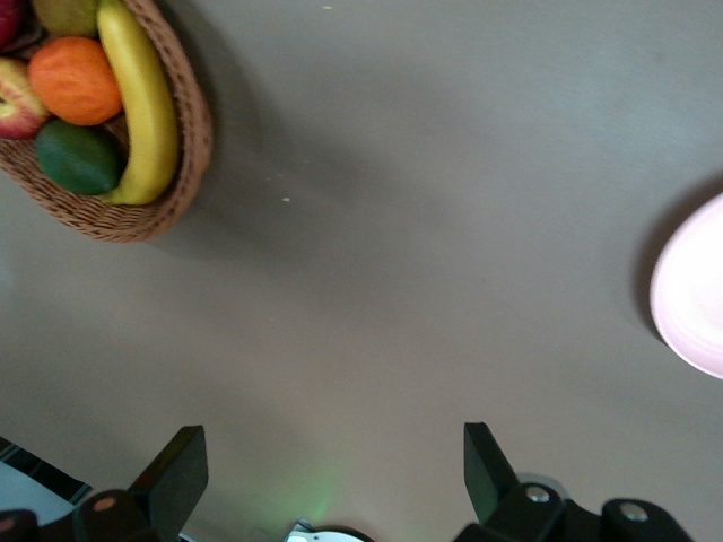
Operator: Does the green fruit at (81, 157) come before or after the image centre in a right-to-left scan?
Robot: after
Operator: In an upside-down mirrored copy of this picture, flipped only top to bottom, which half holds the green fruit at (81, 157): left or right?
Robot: left
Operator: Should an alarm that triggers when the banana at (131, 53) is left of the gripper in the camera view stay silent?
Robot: no
